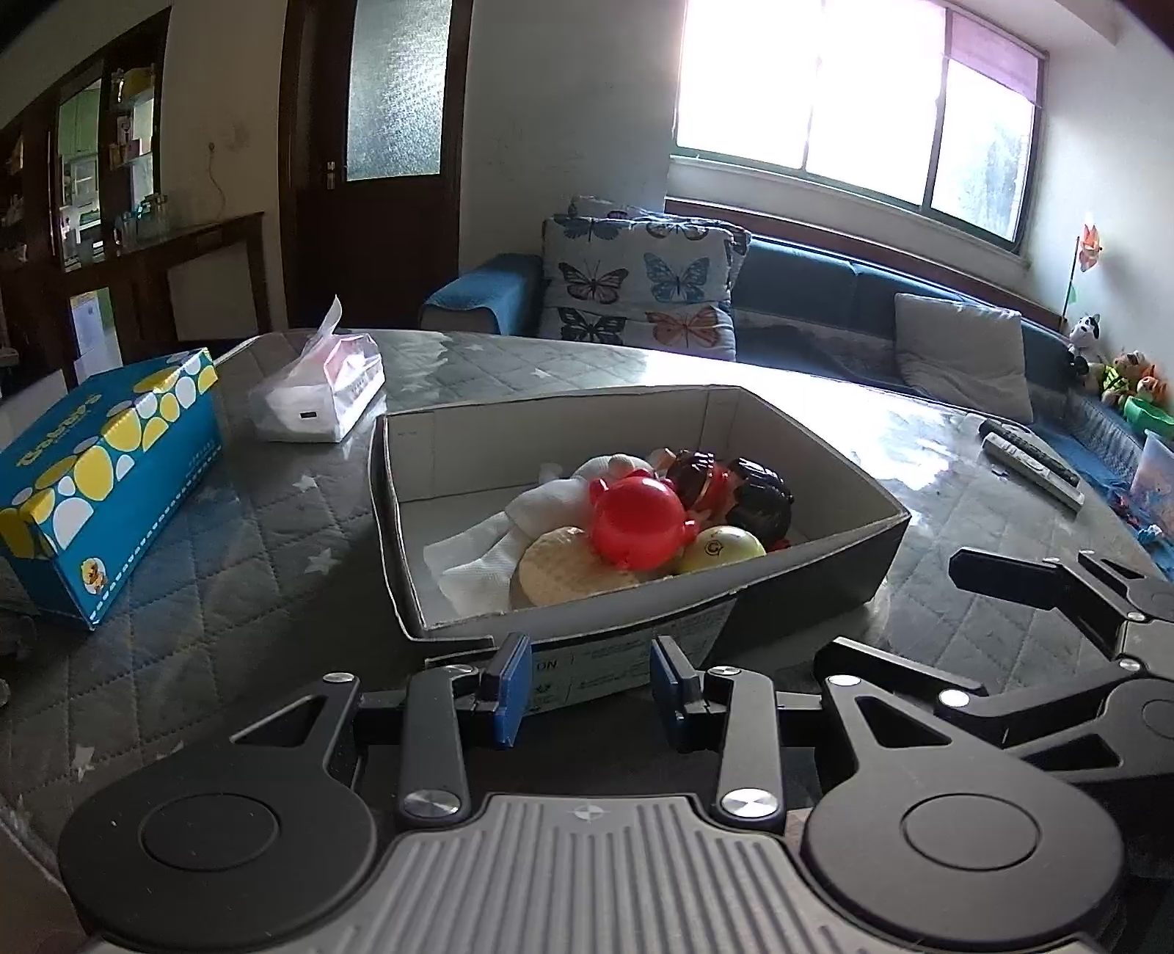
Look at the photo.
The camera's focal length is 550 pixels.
If the image were rotated 90 degrees clockwise, would the white tissue pack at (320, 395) be above or below the red round toy?
Answer:
above
To make the white tissue pack as far from the camera as the beige ball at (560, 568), which way would the white tissue pack need to move, toward the camera or away from the camera?
Answer:
toward the camera
Of the right or left border of the picture, which does the white tissue pack sit away from?
Answer:
right
Someone says the beige ball is farther from the camera than the white tissue pack. Are they right?
Answer:
no
Reading the image from its top edge downward, does the beige ball come before the white tissue pack?
Answer:
no
